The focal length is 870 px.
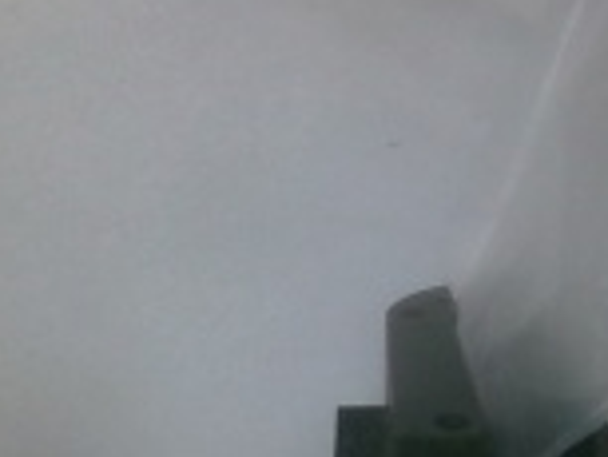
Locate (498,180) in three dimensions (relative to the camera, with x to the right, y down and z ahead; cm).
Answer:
(3.4, -0.8, 15.0)

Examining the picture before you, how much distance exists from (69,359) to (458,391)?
0.09 m

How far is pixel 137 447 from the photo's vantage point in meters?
0.14

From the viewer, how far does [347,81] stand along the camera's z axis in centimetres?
16.9

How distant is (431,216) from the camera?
15.0 centimetres

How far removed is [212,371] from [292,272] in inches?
0.85

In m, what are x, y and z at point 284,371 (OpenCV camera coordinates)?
(-0.003, 0.023, 0.139)

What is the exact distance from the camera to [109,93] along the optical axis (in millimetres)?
179

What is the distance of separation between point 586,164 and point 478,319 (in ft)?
0.12

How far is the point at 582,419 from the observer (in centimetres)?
8.9

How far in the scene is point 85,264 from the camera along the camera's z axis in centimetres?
15.8

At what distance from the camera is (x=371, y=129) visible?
162 millimetres

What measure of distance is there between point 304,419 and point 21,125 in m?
0.09

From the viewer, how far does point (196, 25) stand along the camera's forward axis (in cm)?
18.4

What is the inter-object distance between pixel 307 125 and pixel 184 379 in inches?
2.11

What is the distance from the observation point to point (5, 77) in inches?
7.36

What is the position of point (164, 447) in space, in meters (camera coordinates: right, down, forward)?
(-0.022, 0.035, 0.137)

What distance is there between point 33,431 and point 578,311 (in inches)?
3.50
